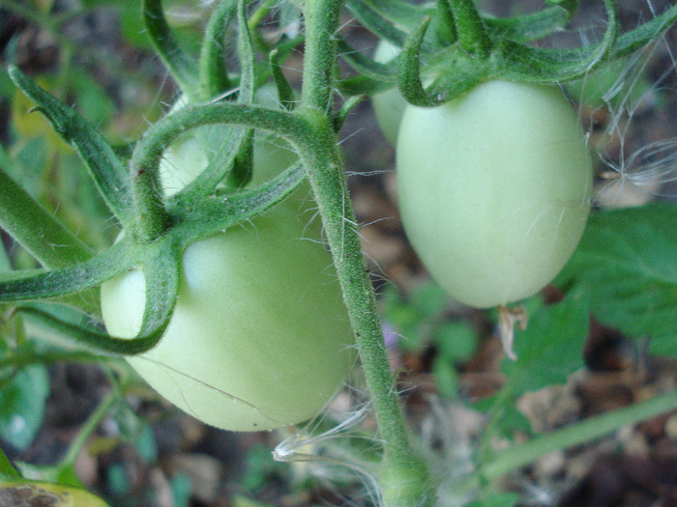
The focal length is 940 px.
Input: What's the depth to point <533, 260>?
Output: 7.1in.
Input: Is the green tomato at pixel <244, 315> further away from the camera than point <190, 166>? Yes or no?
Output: No.
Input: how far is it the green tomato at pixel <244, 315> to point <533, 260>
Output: 2.3in.
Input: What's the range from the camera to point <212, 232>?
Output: 6.1in.
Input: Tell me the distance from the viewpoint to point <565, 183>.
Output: 6.8in.
